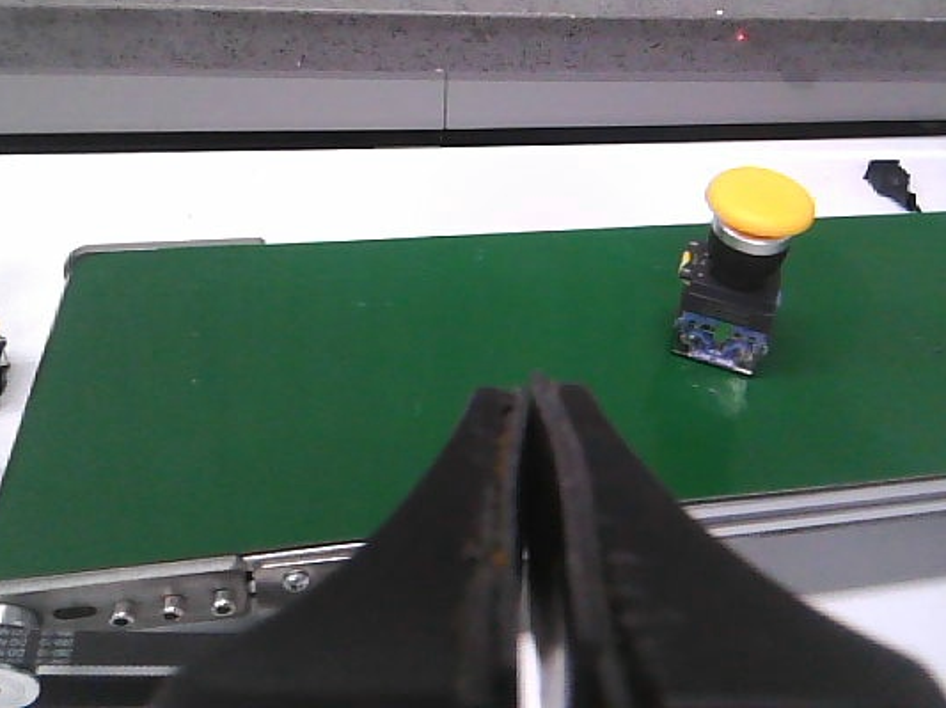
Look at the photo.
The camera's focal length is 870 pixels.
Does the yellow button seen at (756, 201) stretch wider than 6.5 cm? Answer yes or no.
No

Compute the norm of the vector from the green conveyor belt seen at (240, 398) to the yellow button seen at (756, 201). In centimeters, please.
About 20.2 cm

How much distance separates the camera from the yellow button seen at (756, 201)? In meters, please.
About 0.323 m

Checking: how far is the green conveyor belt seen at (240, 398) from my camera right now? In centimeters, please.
About 32.0 cm

